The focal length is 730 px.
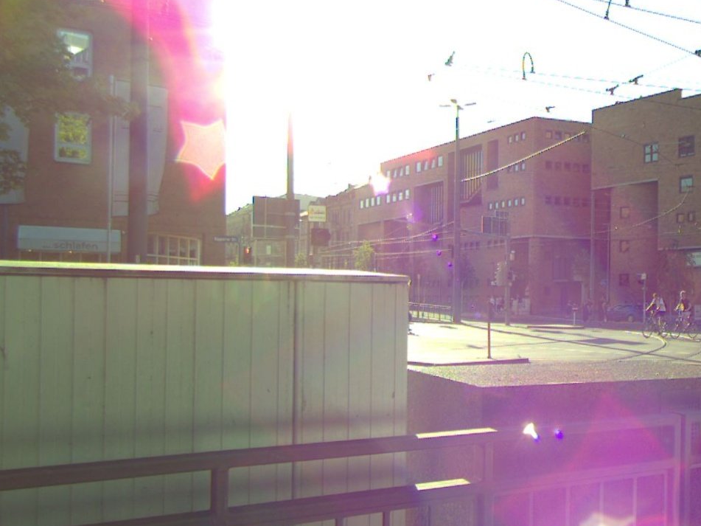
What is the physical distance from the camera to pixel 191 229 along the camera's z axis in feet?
97.2

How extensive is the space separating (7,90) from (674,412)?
38.4 ft

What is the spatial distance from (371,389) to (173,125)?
19.0 metres

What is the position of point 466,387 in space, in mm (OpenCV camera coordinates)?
(1933, 1999, 11893)

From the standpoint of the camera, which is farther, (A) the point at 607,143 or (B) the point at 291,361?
(A) the point at 607,143

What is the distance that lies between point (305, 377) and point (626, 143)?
6540 cm

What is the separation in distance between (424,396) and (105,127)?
15.8 m

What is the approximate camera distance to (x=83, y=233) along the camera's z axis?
2693 centimetres

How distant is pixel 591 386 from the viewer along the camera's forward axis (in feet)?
38.9

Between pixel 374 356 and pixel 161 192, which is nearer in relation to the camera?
pixel 374 356

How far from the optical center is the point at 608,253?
238ft

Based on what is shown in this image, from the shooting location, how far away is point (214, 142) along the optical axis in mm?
28824

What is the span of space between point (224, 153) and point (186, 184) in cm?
185

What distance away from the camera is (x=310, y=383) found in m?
12.8

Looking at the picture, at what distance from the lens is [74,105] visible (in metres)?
13.6

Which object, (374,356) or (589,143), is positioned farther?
(589,143)

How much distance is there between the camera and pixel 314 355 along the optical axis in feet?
64.4

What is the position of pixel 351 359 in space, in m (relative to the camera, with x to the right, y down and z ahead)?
(0.07, 2.24, 17.53)

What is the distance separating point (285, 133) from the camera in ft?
110

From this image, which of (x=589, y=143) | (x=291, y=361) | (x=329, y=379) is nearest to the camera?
(x=329, y=379)

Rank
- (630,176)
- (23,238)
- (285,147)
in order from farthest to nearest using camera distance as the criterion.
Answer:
(630,176), (285,147), (23,238)

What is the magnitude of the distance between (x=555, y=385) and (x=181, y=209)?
63.1 feet

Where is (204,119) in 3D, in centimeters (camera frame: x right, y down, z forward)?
(-535, -514, 2872)
